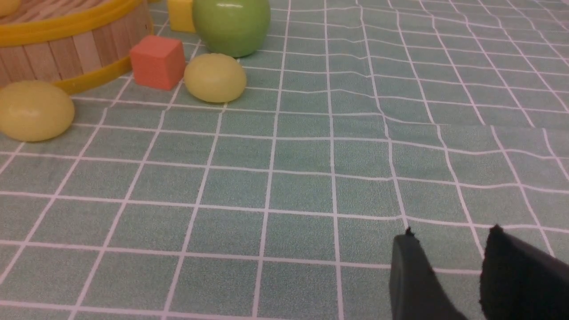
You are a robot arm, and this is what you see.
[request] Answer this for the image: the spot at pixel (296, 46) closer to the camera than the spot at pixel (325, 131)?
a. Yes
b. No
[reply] b. No
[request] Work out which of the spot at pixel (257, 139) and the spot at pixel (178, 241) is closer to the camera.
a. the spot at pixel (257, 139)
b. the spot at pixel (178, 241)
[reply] b. the spot at pixel (178, 241)
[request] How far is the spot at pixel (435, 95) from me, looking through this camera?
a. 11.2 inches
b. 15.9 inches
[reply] b. 15.9 inches
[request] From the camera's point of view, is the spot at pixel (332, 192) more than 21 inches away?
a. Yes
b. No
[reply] b. No
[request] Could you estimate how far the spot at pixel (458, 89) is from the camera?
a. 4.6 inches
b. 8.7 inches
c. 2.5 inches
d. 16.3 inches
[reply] d. 16.3 inches
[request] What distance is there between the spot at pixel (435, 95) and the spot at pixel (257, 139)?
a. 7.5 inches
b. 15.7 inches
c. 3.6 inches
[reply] a. 7.5 inches
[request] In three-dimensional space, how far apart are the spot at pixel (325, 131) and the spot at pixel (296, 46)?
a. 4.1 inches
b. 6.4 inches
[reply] b. 6.4 inches
